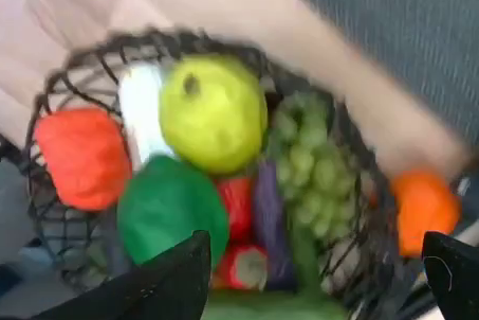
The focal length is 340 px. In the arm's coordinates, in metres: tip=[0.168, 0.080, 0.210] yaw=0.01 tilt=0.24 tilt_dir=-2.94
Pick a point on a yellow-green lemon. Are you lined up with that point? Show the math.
Yellow-green lemon: at (212, 112)
Where the gripper would land: (361, 111)
Error right in the picture ≈ -0.082 m
Error up in the picture ≈ 0.020 m
Picture right, in the arm's axes = (cos(yaw), sin(yaw)) = (cos(0.01), sin(0.01)) = (1.000, 0.010)
Picture up, in the arm's axes = (-sin(yaw), cos(yaw)) = (-0.010, 1.000)
Move = error right × picture right + error up × picture up = -0.082 × (1.000, 0.010) + 0.020 × (-0.010, 1.000) = (-0.082, 0.019) m
Goal = tip + move = (0.168, 0.080) + (-0.082, 0.019) = (0.086, 0.099) m
Distance to move = √((-0.082)² + 0.019²) = 0.084 m
Lined up (within 0.02 m)? 0.084 ≥ 0.02, so no
